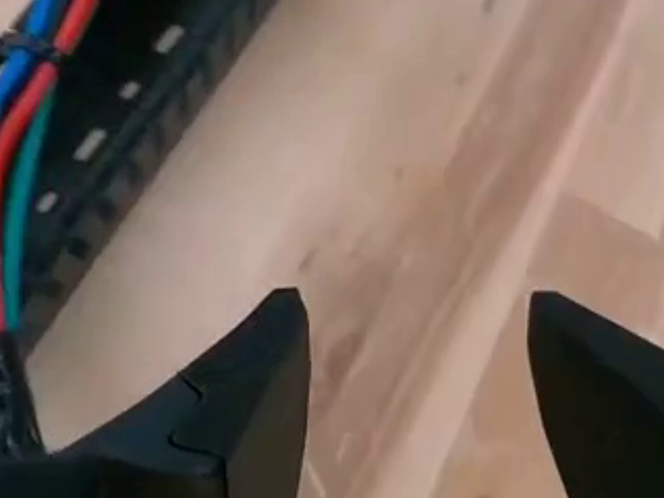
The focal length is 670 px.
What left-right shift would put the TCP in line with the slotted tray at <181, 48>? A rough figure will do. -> 7 cm to the left, more or less.
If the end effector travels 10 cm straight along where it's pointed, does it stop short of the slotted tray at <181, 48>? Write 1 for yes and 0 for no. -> 1
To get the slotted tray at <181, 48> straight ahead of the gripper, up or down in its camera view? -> The gripper should go up.
